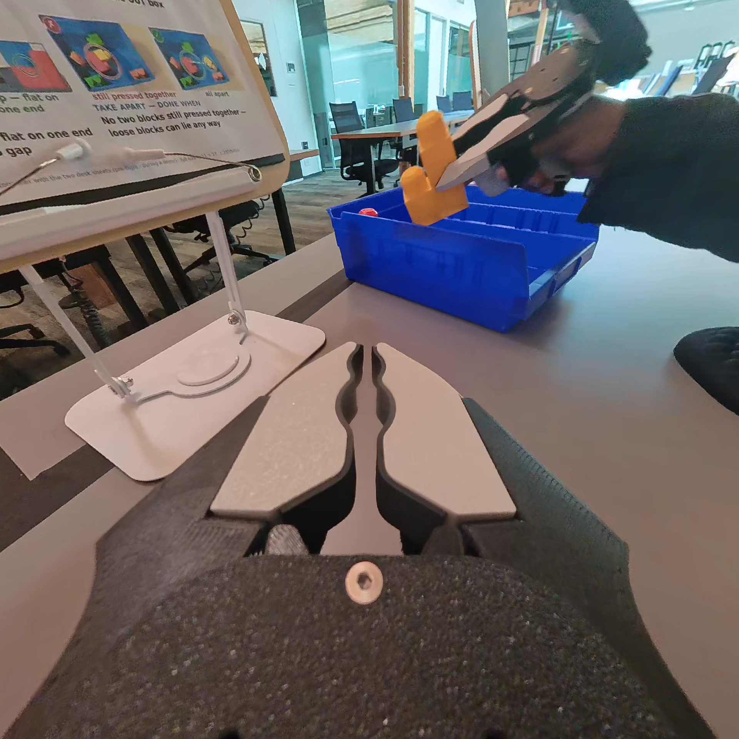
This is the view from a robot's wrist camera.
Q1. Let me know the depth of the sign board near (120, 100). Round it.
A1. Depth: 8 in.

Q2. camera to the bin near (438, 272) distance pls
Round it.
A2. 14 in.

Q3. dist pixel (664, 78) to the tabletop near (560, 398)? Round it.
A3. Around 213 in.

